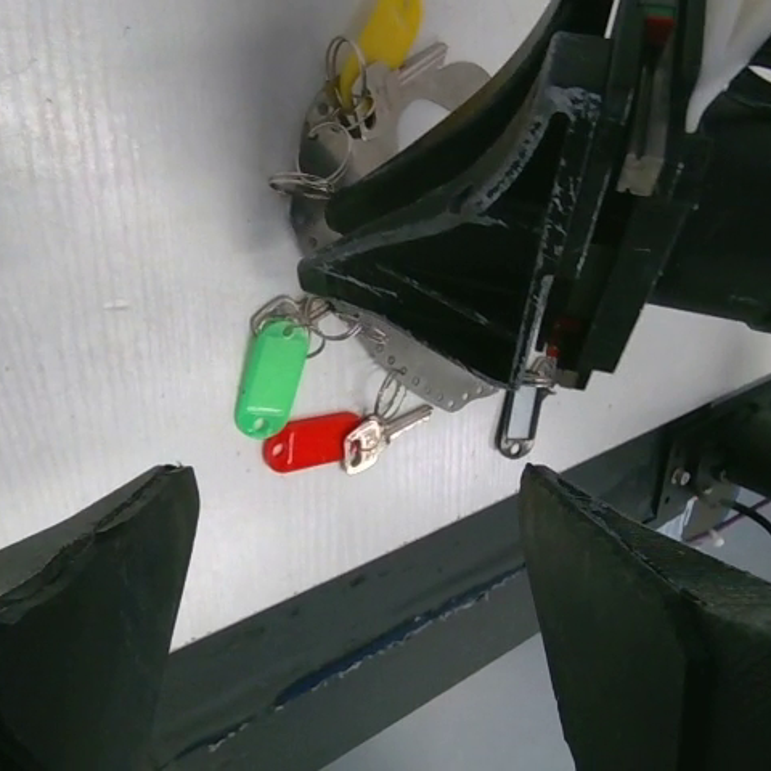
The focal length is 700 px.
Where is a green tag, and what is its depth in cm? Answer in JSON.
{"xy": [278, 352], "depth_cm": 26.5}
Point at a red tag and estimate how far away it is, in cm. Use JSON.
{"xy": [302, 448], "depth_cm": 29.2}
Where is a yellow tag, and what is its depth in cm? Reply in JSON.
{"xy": [387, 39], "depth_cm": 25.3}
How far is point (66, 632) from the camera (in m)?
0.086
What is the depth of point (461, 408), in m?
0.346
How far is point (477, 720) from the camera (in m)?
0.465
